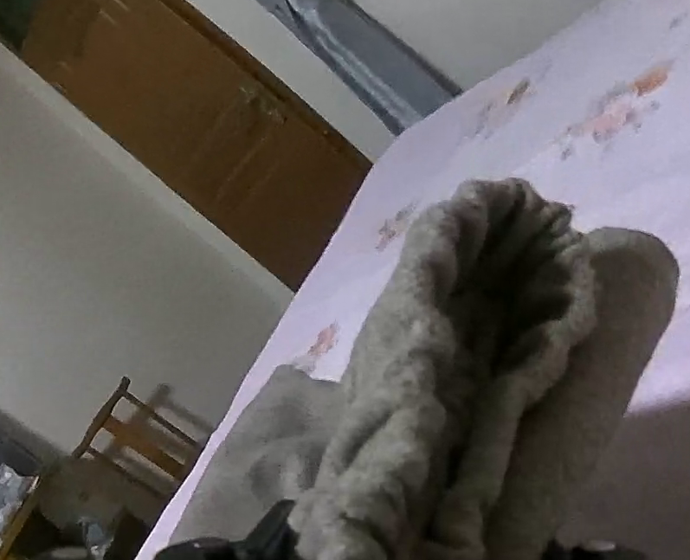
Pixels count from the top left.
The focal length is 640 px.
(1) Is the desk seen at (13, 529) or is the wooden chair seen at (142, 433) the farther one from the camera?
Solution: The more distant is the wooden chair.
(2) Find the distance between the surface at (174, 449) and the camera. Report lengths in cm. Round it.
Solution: 228 cm, roughly.
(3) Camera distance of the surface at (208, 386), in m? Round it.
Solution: 2.60 m, roughly.
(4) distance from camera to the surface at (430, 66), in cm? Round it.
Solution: The surface at (430, 66) sits about 182 cm away.
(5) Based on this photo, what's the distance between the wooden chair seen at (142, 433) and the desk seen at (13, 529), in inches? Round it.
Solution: Roughly 28 in in a straight line.
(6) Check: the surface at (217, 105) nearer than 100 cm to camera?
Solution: No
